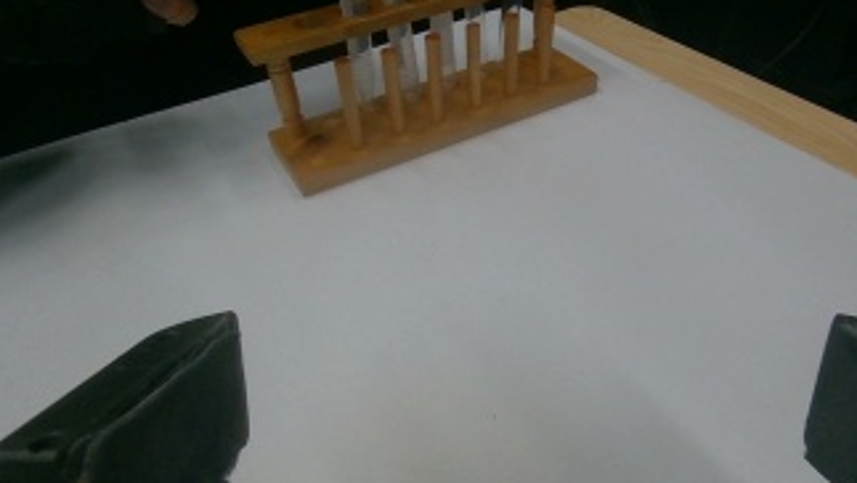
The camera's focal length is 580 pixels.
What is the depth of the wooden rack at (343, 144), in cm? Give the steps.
Physical size ≈ 21.0 cm
Edge pixels: (280, 110), (553, 15)
Apparent size = √((553 - 280)² + (110 - 15)²) = 289 px
Distance from the camera = focal length × physical size / apparent size = 580 × 21.0 / 289 = 42.1 cm
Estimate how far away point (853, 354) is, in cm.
7.8
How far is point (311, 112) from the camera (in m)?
0.44
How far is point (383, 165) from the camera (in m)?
0.39
